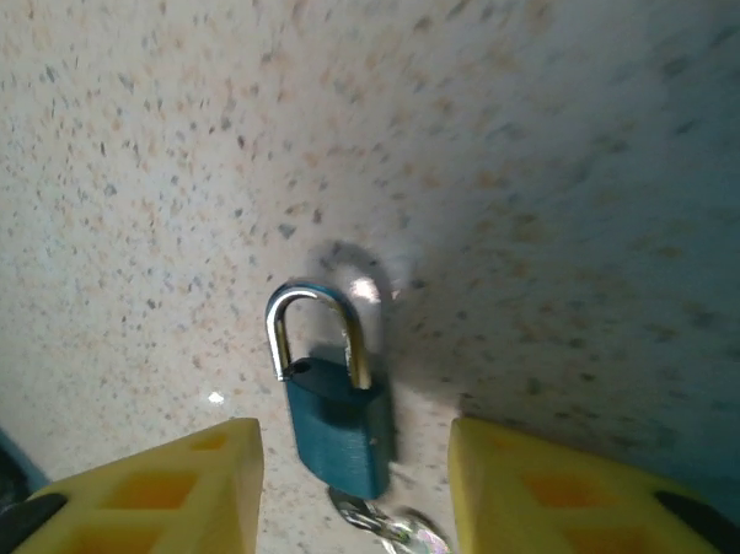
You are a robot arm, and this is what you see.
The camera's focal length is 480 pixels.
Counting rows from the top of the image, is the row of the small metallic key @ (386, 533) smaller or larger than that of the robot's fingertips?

Larger

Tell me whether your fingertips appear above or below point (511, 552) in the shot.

Above

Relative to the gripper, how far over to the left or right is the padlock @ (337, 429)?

Left: 0.004 m

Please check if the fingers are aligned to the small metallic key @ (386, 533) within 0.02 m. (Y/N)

N

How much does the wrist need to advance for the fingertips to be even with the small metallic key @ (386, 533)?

0.007 m

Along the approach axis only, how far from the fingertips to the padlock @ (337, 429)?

0.005 m

